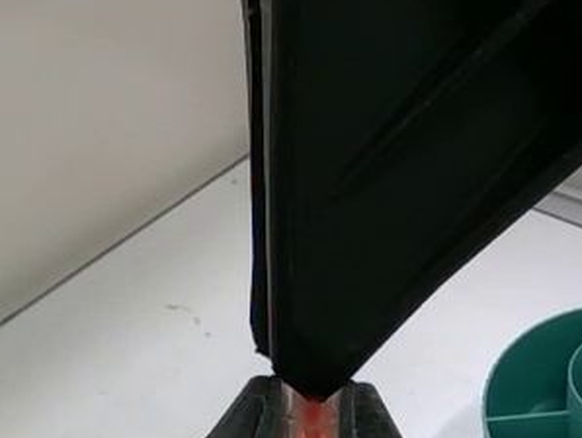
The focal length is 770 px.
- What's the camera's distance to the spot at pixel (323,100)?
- Approximately 119 mm.
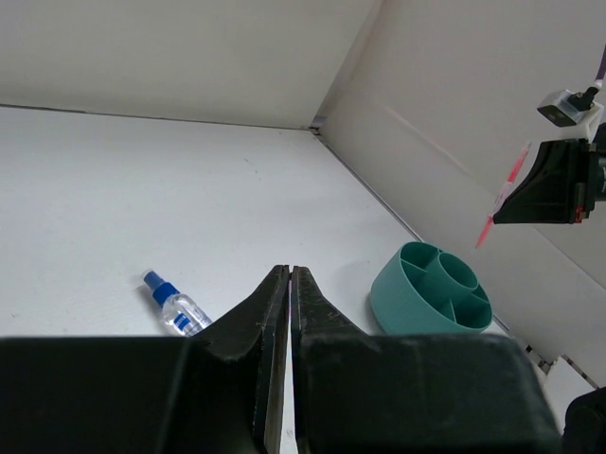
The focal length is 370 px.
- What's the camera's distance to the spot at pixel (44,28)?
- Approximately 477 mm.
